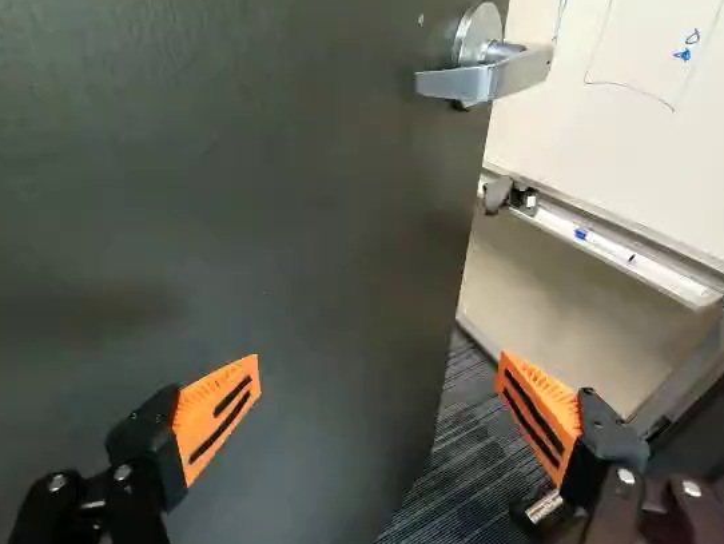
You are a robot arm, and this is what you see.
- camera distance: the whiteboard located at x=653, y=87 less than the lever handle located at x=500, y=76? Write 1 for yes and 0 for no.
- 0
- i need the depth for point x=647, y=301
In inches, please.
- 28.0 inches
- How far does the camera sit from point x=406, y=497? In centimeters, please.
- 85.7 centimeters
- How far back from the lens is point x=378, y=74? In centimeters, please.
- 24.9 centimeters
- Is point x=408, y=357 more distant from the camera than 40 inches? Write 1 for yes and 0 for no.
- 0
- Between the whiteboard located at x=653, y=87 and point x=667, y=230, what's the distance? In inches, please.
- 9.5 inches
